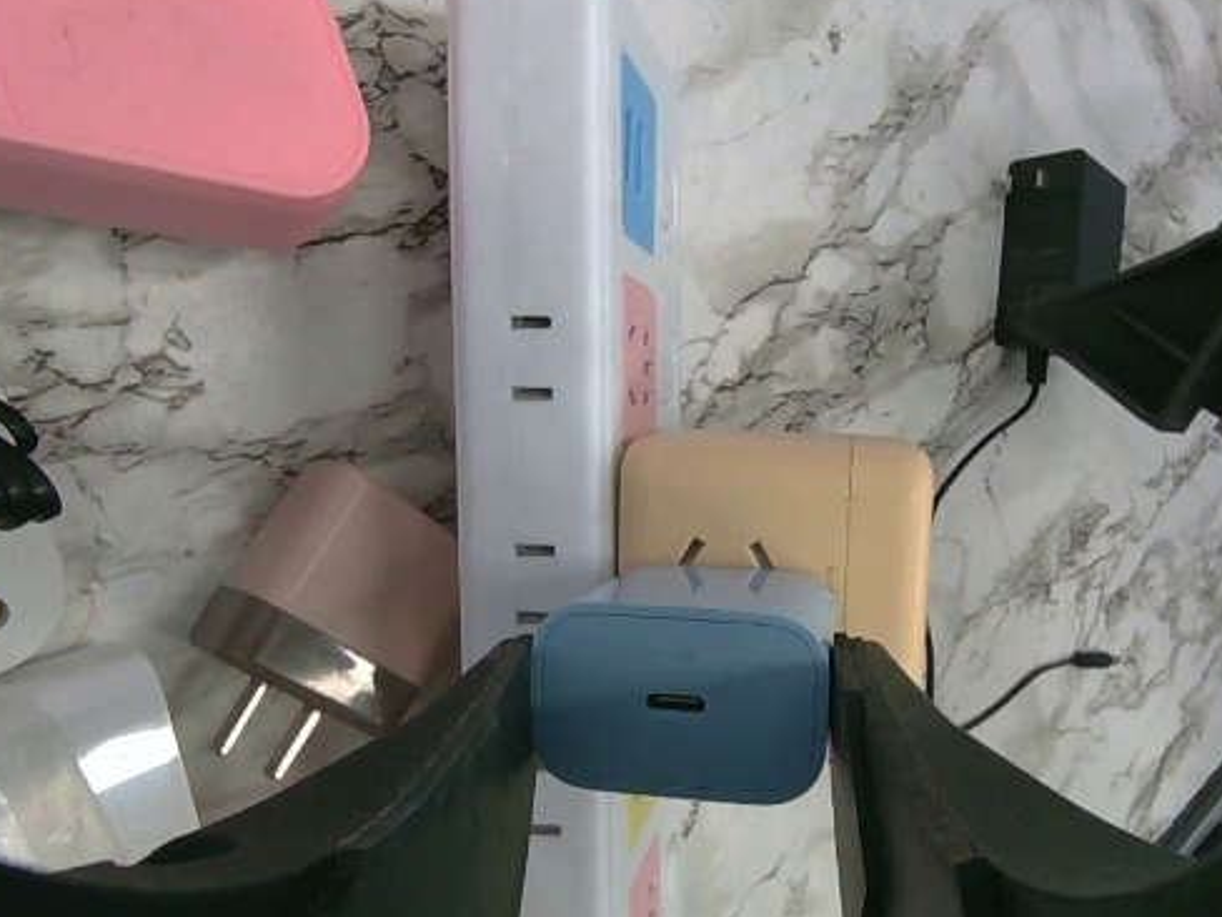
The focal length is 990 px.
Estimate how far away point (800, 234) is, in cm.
31.2
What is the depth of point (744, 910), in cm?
32.2
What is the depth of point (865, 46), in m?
0.327
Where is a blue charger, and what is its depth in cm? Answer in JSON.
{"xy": [682, 682], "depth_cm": 13.9}
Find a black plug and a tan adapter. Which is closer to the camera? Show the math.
Black plug: at (1065, 199), depth ≈ 37.3 cm
Tan adapter: at (832, 507), depth ≈ 17.9 cm
Compare the depths: 17.9 < 37.3
Answer: tan adapter
